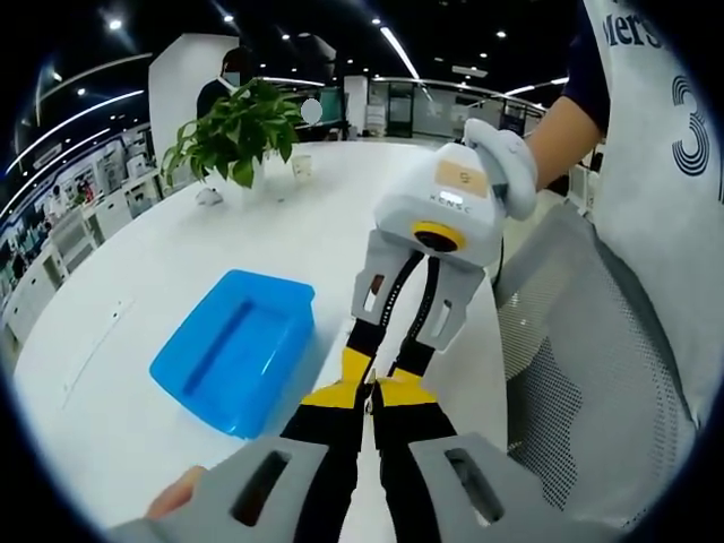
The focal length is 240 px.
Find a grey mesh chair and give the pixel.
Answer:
(589, 373)

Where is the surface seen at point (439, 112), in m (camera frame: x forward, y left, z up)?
(4.901, -1.854, 4.081)

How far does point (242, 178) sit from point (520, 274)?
59.0cm

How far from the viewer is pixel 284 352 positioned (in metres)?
0.196

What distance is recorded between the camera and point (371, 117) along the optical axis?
17.657ft

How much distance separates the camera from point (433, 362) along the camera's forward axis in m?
0.230

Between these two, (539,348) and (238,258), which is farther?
(238,258)

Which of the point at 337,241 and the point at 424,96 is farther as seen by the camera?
the point at 424,96

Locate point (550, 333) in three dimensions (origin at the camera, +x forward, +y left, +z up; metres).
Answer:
(0.217, -0.220, -0.073)

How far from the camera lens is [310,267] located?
1.173 ft

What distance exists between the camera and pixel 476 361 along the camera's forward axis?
22.8 centimetres

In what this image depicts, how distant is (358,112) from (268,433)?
6.725 metres

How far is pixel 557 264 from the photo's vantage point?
23.5 centimetres

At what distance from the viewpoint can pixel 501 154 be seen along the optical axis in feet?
0.314

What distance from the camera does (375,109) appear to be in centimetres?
523.7

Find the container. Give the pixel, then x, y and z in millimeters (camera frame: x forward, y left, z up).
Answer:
(231, 344), at (235, 156, -83)

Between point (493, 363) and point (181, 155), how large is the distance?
2.367 feet

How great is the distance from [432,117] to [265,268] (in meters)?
6.407

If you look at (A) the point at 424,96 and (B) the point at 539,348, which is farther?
(A) the point at 424,96
